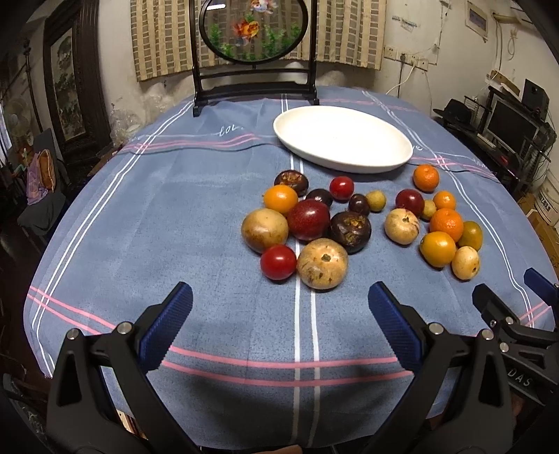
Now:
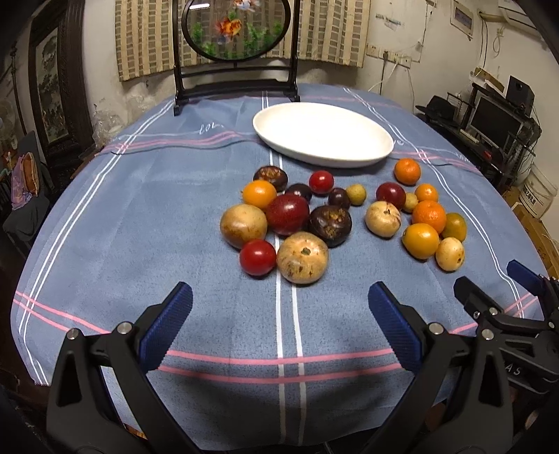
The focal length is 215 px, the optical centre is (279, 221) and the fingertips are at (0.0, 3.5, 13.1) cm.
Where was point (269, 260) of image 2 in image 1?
[290, 266]
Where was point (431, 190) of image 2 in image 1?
[449, 198]
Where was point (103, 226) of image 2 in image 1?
[122, 226]
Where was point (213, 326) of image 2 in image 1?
[232, 328]
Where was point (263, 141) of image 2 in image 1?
[283, 145]
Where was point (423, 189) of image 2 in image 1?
[441, 196]
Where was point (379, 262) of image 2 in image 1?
[397, 269]
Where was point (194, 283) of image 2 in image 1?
[214, 285]
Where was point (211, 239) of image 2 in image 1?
[232, 242]
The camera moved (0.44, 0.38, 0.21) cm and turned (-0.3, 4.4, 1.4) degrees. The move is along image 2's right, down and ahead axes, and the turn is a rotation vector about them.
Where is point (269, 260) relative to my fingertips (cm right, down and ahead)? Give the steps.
Match in image 1: (290, 266)
Lens distortion: small
With the camera's turn undone = (290, 266) rotated by (0.3, -4.4, -1.4) degrees = (275, 265)
Parallax in x = 275 - 269 = 6 px, too small to triangulate
Depth: about 17.1 cm
Right of the camera = (x - centre x) * depth / focal length = (269 - 279) * 17.1 / 215 = -0.8 cm
Down from the camera = (y - centre y) * depth / focal length = (260 - 221) * 17.1 / 215 = 3.1 cm
Offset = (right, down, depth) - fingertips = (-0.8, 3.1, 17.1) - (0.0, 3.5, 13.1) = (-0.8, -0.4, 4.0) cm
Between the fingers? no
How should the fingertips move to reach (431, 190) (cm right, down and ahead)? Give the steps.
Match in image 1: (449, 198)
Lens distortion: too large to triangulate
Depth: about 23.6 cm
Right of the camera: about 20.5 cm
Down from the camera: about -4.1 cm
Offset = (right, down, depth) - fingertips = (20.5, -4.1, 23.6) - (0.0, 3.5, 13.1) = (20.5, -7.6, 10.5) cm
Between the fingers? no
